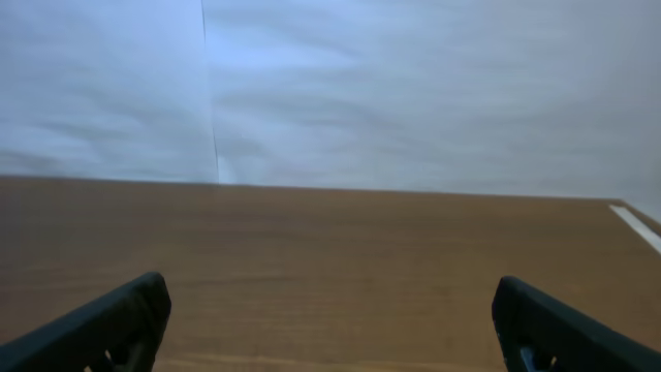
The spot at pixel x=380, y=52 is 0.26 m above the work surface.
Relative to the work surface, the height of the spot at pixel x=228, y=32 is 0.28 m.
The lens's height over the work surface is 0.29 m.
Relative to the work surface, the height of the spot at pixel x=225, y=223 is 0.00 m.
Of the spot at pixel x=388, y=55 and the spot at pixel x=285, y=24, the spot at pixel x=285, y=24 is higher.
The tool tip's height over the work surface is 0.22 m.
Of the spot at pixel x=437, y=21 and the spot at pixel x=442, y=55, the spot at pixel x=442, y=55 is lower.
